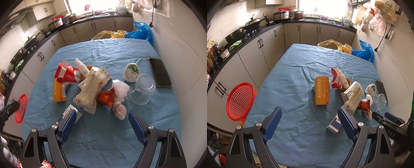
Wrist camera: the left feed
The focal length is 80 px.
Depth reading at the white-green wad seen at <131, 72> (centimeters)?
24.1 centimeters

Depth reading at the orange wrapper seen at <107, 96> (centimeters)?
19.7 centimeters

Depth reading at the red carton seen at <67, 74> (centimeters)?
23.9 centimeters

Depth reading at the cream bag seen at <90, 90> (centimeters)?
21.8 centimeters

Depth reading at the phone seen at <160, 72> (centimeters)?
25.9 centimeters

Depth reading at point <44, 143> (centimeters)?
18.4 centimeters

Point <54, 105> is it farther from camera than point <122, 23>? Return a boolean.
False

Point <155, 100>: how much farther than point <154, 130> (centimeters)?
15.4 centimeters

